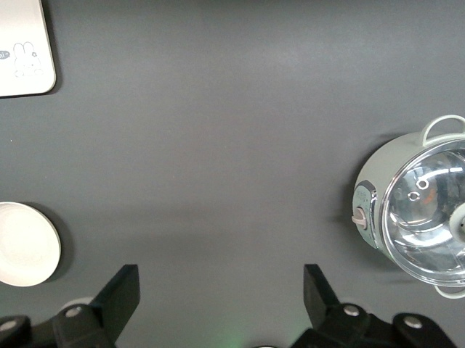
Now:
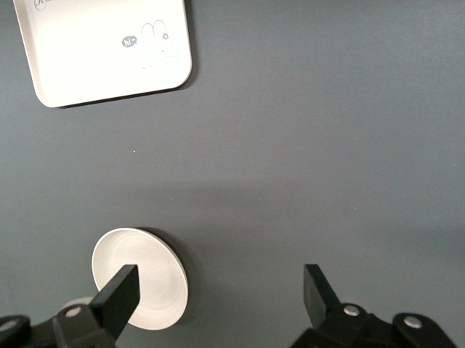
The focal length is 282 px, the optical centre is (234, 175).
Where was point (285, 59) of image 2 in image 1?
[121, 77]
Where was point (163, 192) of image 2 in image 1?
[38, 172]
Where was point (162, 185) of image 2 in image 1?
[37, 166]
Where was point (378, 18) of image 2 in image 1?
[174, 57]
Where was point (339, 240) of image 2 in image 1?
[166, 199]
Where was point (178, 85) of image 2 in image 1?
[45, 91]
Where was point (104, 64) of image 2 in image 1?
out of view
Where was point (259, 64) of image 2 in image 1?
[104, 80]
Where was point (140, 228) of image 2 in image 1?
[19, 202]
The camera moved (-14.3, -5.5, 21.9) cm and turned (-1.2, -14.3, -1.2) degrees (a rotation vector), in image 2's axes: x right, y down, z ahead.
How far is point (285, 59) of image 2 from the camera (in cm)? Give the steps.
In image 1: (121, 77)
Lens distortion: small
With the camera's turn undone = (121, 77) rotated by (1.2, 14.3, 1.2) degrees = (198, 75)
Disparity in x = 198 - 285 = -87 px
Pixels from centre = 198 - 234 = -36 px
Depth = (focal length * move right - pixels from centre * move ahead) / disparity = (282 * (-14.3) - (-36) * 21.9) / (-87) = (-4032.6 - (-788.4)) / (-87) = -3244.2 / (-87) = 37.3 cm
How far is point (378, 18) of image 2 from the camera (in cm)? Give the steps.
In image 1: (174, 57)
Lens distortion: small
With the camera's turn undone = (174, 57) rotated by (1.2, 14.3, 1.2) degrees = (248, 52)
Disparity in x = 248 - 378 = -130 px
Pixels from centre = 248 - 234 = 14 px
Depth = (focal length * move right - pixels from centre * move ahead) / disparity = (282 * (-14.3) - 14 * 21.9) / (-130) = (-4032.6 - 306.6) / (-130) = -4339.2 / (-130) = 33.4 cm
